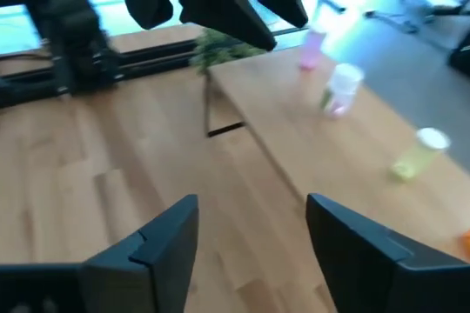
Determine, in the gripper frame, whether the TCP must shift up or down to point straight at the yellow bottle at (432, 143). down
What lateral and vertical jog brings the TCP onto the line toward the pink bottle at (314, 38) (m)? 0.105 to the right, 0.073 up
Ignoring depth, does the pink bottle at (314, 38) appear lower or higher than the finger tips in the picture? higher
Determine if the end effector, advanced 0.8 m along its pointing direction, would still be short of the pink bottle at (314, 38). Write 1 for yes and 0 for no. 0
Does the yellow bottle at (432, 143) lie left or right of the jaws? right
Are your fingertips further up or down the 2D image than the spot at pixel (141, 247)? up
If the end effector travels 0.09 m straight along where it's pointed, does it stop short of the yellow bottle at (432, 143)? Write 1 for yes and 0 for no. 1
